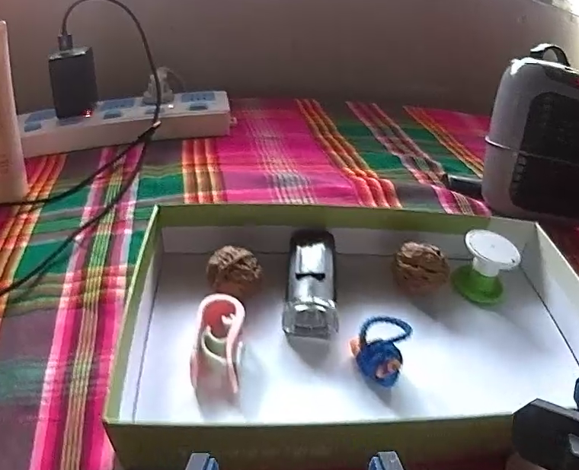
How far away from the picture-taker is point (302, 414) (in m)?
0.188

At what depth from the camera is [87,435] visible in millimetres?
171

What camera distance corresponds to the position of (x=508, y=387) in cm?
20.8

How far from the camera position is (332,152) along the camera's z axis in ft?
1.404

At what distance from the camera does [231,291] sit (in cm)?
23.3

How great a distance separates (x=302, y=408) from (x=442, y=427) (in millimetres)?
64

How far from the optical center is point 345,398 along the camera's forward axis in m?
0.197

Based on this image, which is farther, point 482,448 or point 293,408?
point 293,408

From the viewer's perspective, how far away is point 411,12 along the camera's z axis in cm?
57.7

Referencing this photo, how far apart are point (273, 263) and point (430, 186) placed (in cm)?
17.1

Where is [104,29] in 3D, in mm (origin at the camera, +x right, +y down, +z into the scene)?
(-219, -265, 509)

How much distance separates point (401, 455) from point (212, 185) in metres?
0.246

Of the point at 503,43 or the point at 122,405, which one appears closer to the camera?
the point at 122,405

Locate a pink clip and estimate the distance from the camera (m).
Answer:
(217, 355), 0.202 m

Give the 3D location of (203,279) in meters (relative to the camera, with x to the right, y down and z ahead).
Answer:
(-0.048, 0.024, 0.258)

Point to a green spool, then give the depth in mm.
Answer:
(487, 268), 253 mm

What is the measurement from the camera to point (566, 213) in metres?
0.339

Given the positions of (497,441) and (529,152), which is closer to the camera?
(497,441)

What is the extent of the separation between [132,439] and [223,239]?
14.6cm

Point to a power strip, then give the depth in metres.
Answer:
(126, 119), 0.416 metres

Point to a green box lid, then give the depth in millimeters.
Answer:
(308,439), 150 millimeters
